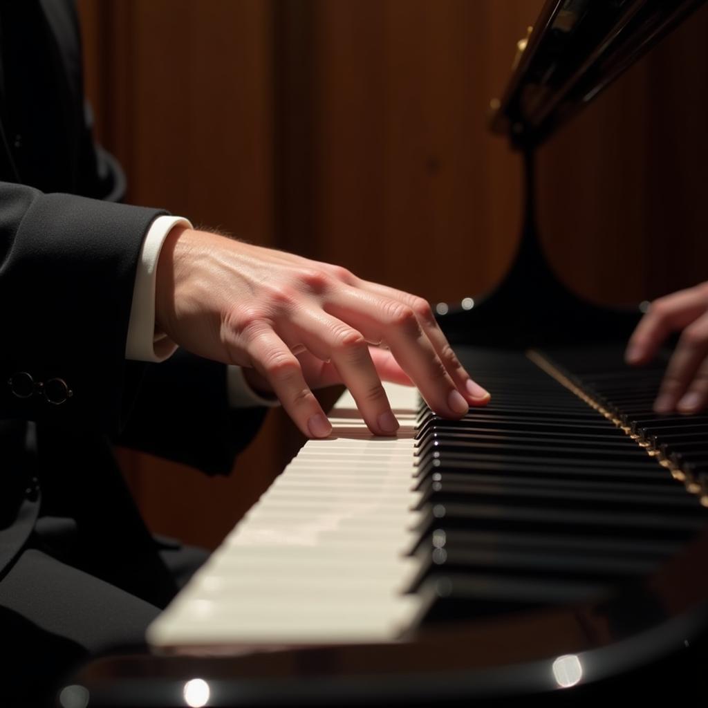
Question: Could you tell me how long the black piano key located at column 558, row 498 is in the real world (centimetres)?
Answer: 9.9

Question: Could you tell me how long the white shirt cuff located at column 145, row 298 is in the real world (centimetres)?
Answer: 7.1

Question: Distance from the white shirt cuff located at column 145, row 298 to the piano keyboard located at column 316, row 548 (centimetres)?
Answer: 24.2

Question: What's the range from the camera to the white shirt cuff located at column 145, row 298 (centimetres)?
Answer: 63.6

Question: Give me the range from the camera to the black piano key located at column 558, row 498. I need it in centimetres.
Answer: 47.3

